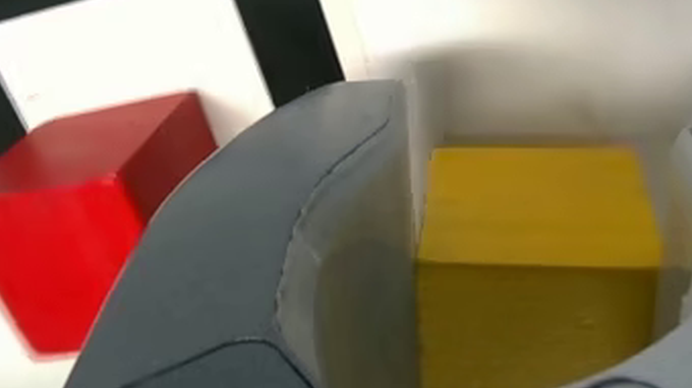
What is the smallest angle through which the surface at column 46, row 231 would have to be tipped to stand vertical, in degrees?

88

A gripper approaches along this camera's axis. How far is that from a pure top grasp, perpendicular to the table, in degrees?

32

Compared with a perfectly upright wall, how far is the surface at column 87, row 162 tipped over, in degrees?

1

